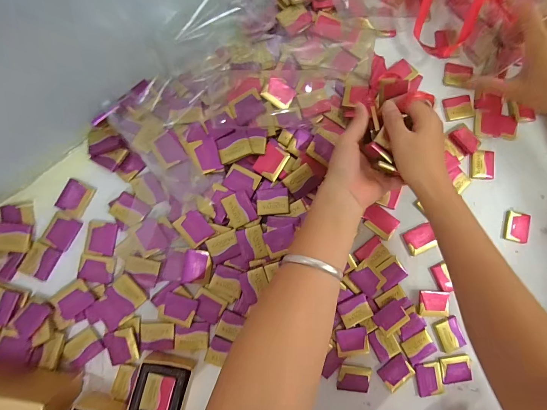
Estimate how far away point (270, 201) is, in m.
0.346
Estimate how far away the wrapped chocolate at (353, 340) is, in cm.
35.9
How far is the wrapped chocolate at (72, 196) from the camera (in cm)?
35.0
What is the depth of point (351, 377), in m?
0.357
